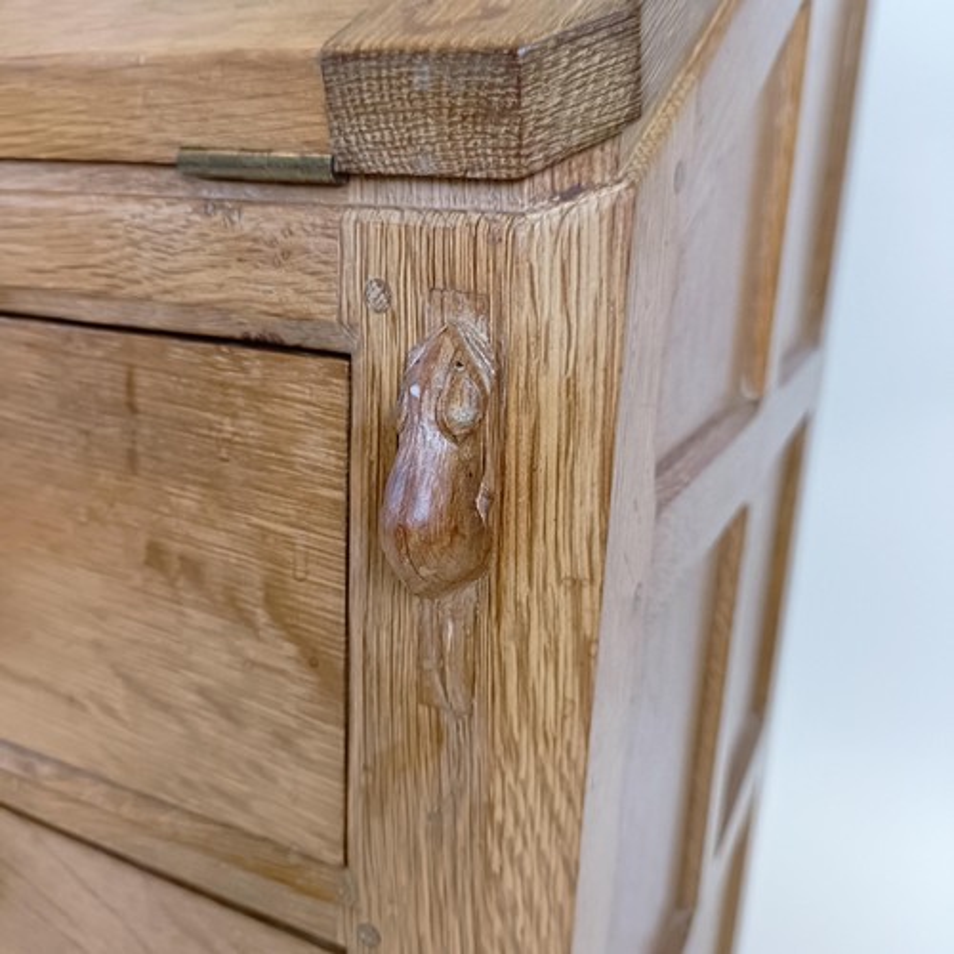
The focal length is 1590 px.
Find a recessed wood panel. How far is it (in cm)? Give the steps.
Position in the image: (758, 619)
Edge pixels: (724, 825), (800, 432)
Span in the image = √((800 − 724)² + (825 − 432)²) = 400 px
Physical span ≈ 14.4 cm
Depth = focal length × physical span / span in the image = 1590 × 14.4 / 400 = 57.2 cm
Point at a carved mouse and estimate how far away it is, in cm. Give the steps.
Position in the image: (441, 464)
Edge pixels: (430, 596), (455, 321)
Span in the image = √((455 − 430)² + (596 − 321)²) = 276 px
Physical span ≈ 5.2 cm
Depth = focal length × physical span / span in the image = 1590 × 5.2 / 276 = 30.0 cm
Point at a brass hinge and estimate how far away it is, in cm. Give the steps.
Position in the image: (258, 166)
Edge pixels: (176, 159), (346, 176)
Span in the image = √((346 − 176)² + (176 − 159)²) = 171 px
Physical span ≈ 3.3 cm
Depth = focal length × physical span / span in the image = 1590 × 3.3 / 171 = 30.7 cm
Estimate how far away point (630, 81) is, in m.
0.287
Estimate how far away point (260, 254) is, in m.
0.312
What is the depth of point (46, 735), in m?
0.382
